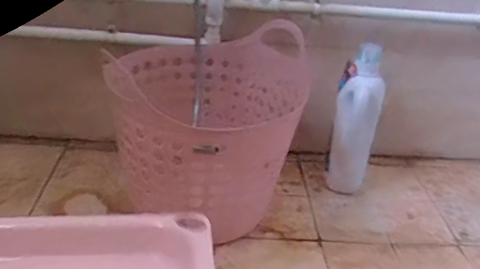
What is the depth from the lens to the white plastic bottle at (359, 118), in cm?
110.2
